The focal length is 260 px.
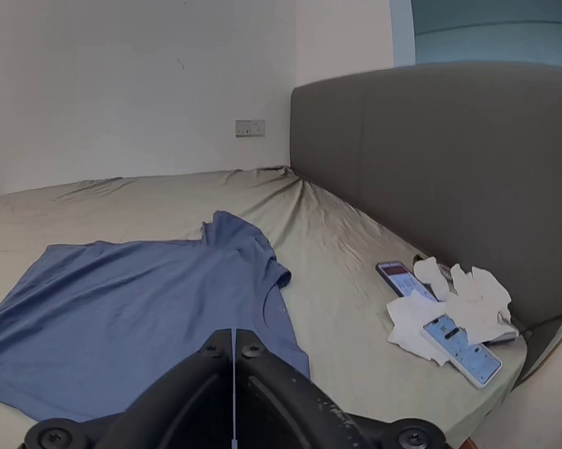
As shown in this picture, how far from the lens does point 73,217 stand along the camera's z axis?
762 millimetres

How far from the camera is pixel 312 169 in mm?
1269

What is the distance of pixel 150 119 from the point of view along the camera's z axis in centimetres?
124.6

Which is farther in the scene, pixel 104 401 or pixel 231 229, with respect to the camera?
pixel 231 229

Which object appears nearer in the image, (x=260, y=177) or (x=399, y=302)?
(x=399, y=302)

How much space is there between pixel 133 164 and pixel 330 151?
1.099m

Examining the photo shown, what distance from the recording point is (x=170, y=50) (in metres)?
1.130

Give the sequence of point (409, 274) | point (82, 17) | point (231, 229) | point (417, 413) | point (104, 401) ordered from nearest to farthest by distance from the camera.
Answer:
point (104, 401), point (417, 413), point (409, 274), point (231, 229), point (82, 17)

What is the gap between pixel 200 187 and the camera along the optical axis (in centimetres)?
115.4

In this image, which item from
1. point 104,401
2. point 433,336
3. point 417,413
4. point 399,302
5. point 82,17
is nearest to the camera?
point 104,401

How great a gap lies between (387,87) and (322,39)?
658 mm

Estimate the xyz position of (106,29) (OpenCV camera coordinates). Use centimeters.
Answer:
(-93.4, -112.8, 93.2)

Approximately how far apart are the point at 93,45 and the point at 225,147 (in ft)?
3.411

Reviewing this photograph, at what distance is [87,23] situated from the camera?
86.8cm

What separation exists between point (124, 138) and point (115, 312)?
1228 millimetres

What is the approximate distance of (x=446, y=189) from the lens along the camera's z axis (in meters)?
0.556

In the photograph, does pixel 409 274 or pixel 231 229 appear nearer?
pixel 409 274

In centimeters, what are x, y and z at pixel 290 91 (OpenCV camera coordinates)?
(8.0, -81.4, 144.6)

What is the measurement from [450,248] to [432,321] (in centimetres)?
24.3

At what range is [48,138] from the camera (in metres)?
1.041

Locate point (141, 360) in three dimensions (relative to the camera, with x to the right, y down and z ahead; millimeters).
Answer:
(-198, 206, 307)

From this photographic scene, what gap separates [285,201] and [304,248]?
0.372 m

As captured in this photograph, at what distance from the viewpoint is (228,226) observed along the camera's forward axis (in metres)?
0.709
